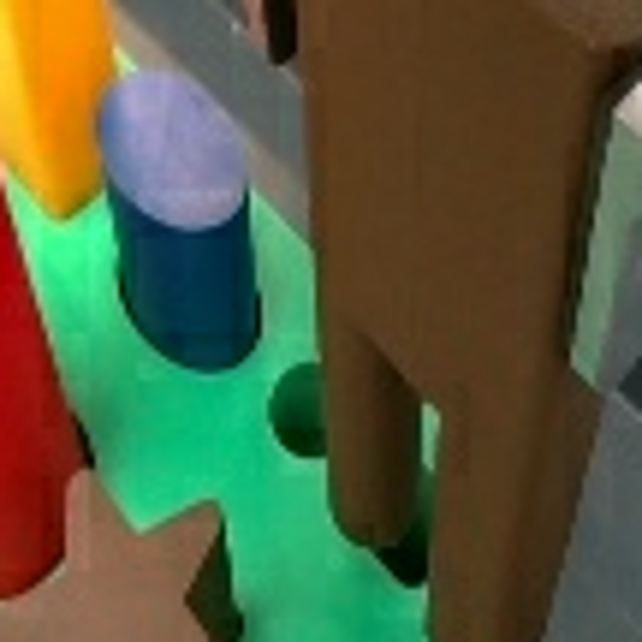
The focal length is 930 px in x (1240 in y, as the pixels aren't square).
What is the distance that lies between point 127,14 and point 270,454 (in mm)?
223

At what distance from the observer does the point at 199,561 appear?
0.208 meters

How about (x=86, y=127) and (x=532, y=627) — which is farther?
(x=86, y=127)

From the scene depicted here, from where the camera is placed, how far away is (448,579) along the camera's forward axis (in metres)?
0.198

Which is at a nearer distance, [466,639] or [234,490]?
[466,639]

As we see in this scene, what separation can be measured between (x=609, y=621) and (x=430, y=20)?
0.743 feet

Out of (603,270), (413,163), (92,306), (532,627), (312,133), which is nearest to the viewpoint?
(603,270)

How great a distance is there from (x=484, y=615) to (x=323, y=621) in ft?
0.244

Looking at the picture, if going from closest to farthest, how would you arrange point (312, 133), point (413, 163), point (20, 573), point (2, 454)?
point (413, 163) → point (312, 133) → point (2, 454) → point (20, 573)

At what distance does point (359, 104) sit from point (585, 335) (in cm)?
4.5

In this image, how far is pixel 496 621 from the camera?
0.619ft

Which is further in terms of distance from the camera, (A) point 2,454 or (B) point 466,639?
(A) point 2,454

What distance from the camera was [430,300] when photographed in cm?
15.5

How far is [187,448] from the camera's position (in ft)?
0.916

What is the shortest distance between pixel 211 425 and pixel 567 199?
0.181 m

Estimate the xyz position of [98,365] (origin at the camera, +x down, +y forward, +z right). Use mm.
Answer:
(10, 293, -68)

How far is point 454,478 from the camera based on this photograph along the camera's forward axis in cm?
17.5

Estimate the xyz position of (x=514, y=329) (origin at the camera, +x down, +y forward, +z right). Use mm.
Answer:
(1, 139, 29)

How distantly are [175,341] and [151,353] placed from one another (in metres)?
0.013

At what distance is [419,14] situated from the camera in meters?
0.125

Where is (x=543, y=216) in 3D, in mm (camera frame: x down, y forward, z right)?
(-11, 123, 30)

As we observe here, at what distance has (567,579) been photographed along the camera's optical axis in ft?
1.025

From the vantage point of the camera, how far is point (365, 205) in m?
0.158
